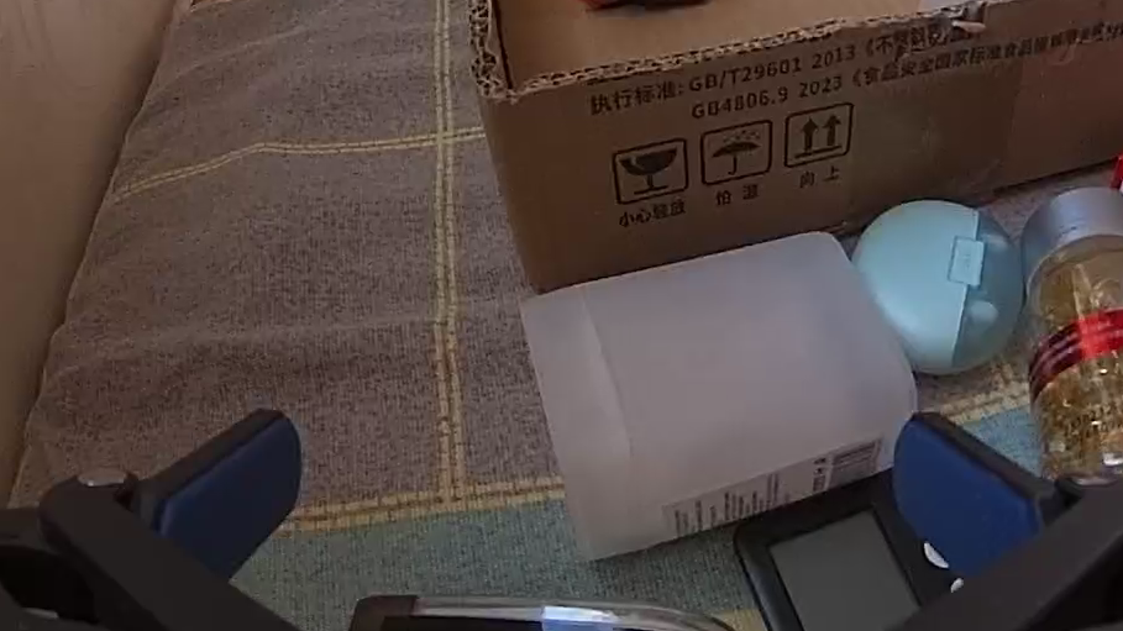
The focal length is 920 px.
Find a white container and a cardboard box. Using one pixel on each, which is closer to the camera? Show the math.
White container: at (734, 384), depth ≈ 19.9 cm
Cardboard box: at (803, 100), depth ≈ 24.1 cm
Depths: 19.9 < 24.1
Closer: white container
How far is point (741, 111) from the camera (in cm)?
23.9
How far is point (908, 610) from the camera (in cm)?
18.6
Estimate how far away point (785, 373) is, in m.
0.200
